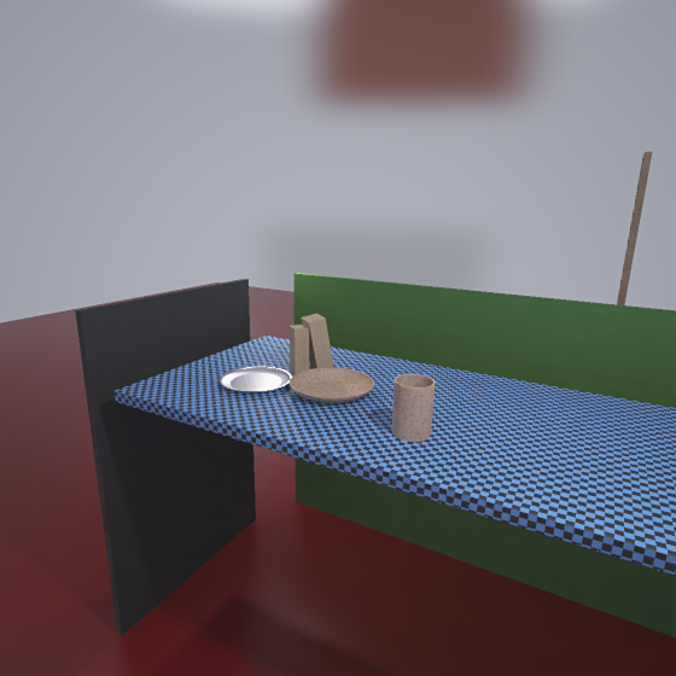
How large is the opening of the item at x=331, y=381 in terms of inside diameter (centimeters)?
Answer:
19.0 cm.
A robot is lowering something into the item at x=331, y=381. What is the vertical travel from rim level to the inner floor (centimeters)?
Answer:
2.3 cm.
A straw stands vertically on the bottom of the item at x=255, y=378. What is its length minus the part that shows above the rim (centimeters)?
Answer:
1.0 cm.
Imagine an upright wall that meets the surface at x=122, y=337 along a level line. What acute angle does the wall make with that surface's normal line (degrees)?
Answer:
90°.
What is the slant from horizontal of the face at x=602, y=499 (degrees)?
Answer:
0°.
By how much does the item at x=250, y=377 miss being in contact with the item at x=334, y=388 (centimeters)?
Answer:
1.2 cm.
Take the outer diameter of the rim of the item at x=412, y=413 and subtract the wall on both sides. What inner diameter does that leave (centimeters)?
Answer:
7.0 cm.
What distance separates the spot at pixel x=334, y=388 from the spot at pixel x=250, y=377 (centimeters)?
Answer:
22.3 cm.
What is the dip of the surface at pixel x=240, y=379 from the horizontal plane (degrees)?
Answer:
2°.
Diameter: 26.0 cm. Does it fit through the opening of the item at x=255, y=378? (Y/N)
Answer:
N.
